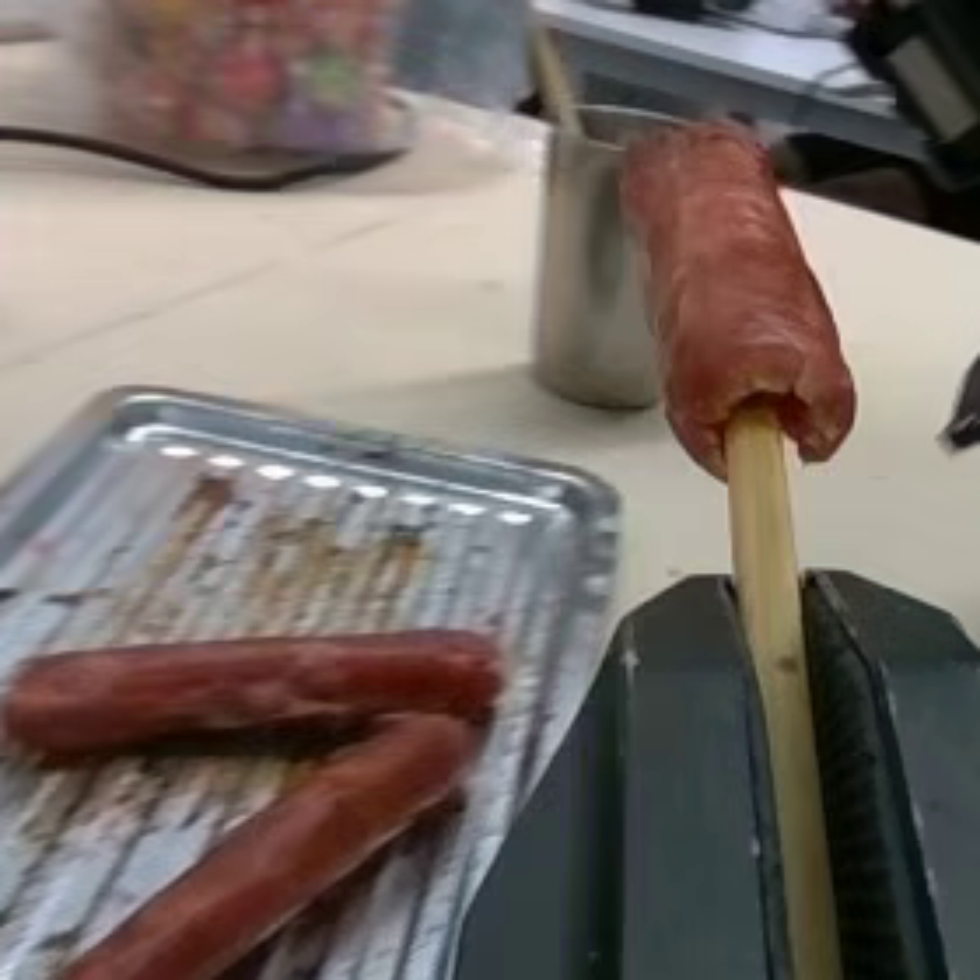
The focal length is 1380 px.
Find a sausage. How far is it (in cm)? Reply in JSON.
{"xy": [372, 792], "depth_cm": 22.8}
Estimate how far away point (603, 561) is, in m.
0.342
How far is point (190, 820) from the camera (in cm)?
24.3
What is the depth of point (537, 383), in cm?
46.1
